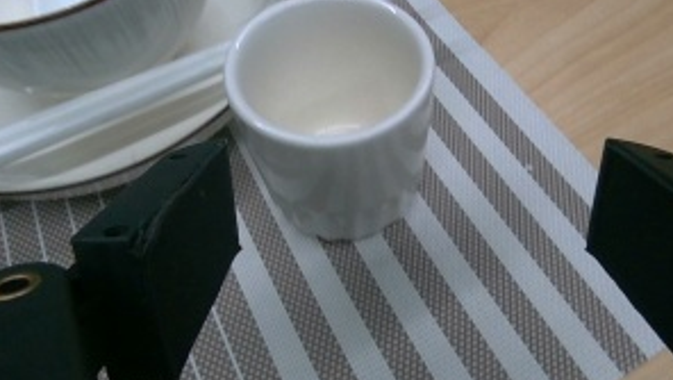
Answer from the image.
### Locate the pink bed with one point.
Not in frame.

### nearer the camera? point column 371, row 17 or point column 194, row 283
Point column 194, row 283.

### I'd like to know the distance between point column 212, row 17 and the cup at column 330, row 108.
10.1 centimeters.

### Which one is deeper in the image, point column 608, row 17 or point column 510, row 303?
Point column 608, row 17.

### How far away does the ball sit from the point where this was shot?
Not in frame.

